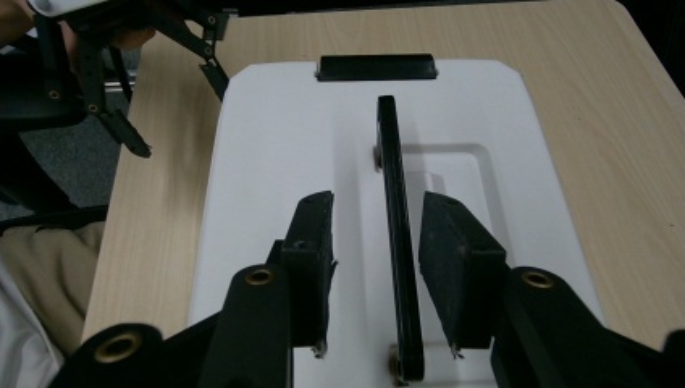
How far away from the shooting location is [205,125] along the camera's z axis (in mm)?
364

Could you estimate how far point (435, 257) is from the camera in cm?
9.0

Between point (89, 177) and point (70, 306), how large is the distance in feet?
3.005

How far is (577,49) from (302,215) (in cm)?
47.5

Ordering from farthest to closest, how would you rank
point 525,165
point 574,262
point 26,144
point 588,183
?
point 26,144
point 588,183
point 525,165
point 574,262

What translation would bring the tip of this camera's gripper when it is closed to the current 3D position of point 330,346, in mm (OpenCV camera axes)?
(-13, 52, 21)

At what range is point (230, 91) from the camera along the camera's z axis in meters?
0.201

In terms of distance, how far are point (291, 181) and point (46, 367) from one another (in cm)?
34.7

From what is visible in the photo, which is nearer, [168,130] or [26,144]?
[168,130]

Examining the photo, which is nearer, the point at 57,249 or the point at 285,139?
the point at 285,139

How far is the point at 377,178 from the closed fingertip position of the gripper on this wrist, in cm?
6.5

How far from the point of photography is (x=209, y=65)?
0.890ft

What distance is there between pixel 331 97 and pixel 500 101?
9.5 cm

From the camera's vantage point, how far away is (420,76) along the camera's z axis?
0.671ft

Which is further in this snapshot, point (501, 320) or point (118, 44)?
point (118, 44)

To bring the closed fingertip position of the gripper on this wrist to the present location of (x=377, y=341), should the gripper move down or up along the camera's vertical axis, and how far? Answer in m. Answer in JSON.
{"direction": "down", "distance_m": 0.053}

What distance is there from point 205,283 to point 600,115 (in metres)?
0.423

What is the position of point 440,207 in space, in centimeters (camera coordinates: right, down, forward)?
(2.5, 0.4, 8.9)

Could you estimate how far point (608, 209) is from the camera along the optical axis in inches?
12.89

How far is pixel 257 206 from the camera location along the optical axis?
0.168 m

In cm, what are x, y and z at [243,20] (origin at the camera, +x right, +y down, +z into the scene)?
(-12.2, -21.5, 43.2)

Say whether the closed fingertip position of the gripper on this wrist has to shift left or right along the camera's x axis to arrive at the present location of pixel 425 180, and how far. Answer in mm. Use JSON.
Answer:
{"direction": "right", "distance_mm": 34}

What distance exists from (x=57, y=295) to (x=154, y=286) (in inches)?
6.34

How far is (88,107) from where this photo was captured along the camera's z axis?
0.251 meters

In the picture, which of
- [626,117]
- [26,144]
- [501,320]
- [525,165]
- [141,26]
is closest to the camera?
[501,320]

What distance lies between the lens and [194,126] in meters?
0.363

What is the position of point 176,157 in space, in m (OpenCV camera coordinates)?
(-0.164, -0.036, 0.347)
